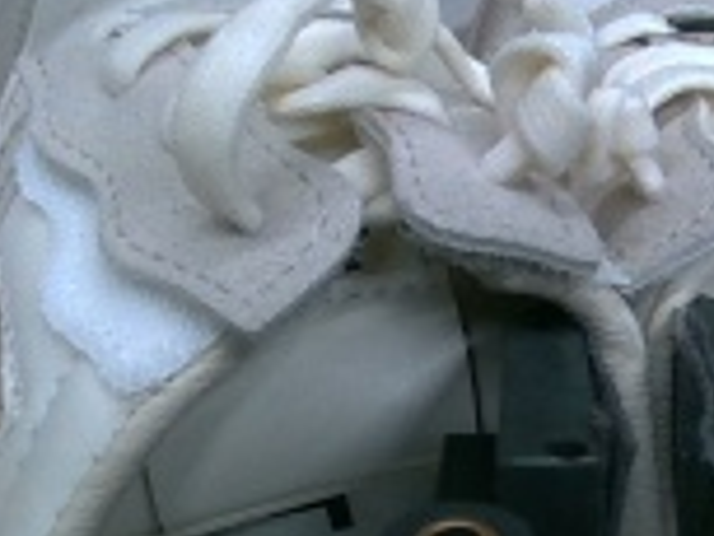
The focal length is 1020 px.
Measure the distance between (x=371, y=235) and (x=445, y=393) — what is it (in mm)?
17

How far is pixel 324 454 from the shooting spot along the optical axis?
0.099m

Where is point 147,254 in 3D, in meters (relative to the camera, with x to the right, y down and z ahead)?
(-0.018, -0.001, 0.095)

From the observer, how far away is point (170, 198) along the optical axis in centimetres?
9.9

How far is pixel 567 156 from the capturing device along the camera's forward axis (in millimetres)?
98

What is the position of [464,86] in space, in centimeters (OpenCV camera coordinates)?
(1.2, -2.0, 11.0)

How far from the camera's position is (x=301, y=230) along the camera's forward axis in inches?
3.65

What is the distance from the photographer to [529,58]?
0.342ft

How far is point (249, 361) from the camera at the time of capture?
0.098 meters

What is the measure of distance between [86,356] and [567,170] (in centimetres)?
4.8

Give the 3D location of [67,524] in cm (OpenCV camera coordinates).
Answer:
(-2.3, 2.1, 8.8)

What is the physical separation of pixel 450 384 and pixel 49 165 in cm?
4.5

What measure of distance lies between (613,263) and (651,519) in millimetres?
25

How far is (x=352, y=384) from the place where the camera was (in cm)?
9.8

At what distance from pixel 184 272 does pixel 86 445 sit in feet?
0.055

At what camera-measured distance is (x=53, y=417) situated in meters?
0.091

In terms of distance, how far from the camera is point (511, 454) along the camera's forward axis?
7.6cm
